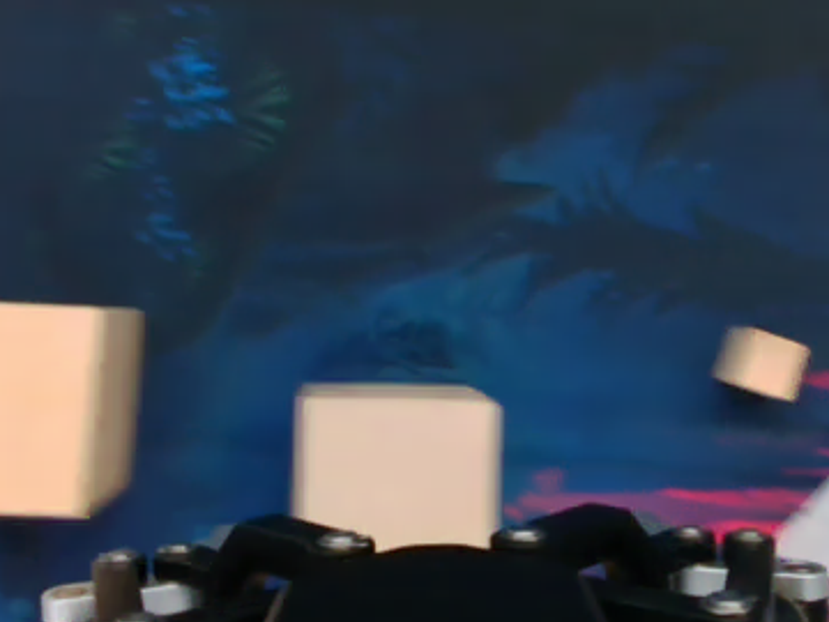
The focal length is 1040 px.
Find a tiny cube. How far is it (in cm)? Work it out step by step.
Location: (761, 362)
Edge pixels: (723, 350), (801, 376)
Span in the image = sqrt((801 - 723)^2 + (376 - 350)^2) = 82 px
Actual span: about 2.9 cm
Distance from the camera = focal length * actual span / span in the image = 1040 * 2.9 / 82 = 36.8 cm
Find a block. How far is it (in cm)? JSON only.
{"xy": [3, 376], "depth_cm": 30.4}
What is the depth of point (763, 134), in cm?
38.9
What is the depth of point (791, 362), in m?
0.367
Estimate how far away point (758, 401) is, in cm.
38.6
